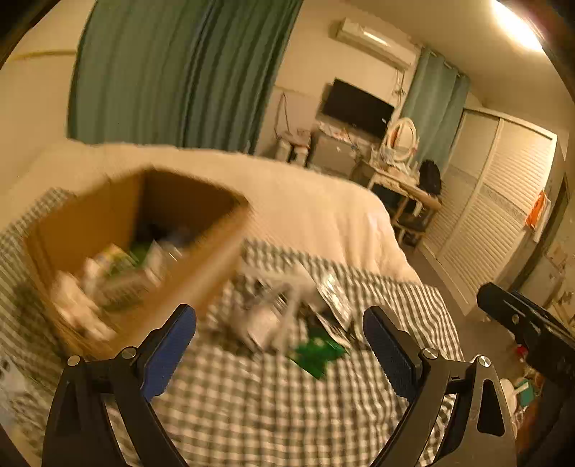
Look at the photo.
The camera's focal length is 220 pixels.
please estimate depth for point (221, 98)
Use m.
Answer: around 1.852 meters
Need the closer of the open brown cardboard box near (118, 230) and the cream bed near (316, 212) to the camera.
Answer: the open brown cardboard box
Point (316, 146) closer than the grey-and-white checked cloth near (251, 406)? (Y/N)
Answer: N
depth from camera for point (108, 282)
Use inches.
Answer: around 7.2 inches
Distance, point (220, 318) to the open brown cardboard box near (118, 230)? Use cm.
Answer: around 23.5 centimeters
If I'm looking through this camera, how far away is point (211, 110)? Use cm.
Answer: around 191.8 centimeters
